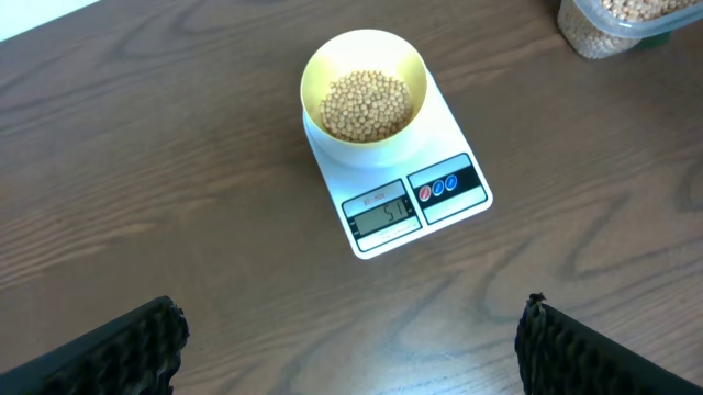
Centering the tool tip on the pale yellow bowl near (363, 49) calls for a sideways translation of 0.9 cm to the right.
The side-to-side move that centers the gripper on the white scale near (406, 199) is 5.4 cm to the right.
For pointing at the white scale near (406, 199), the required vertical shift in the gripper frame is down.
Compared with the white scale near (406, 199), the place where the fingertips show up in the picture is lower.
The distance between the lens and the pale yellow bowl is 35.7 cm.
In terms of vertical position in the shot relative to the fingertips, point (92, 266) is further up.
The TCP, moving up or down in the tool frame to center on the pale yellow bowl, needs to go 4.8 cm up.
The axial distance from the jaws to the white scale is 25.5 cm.
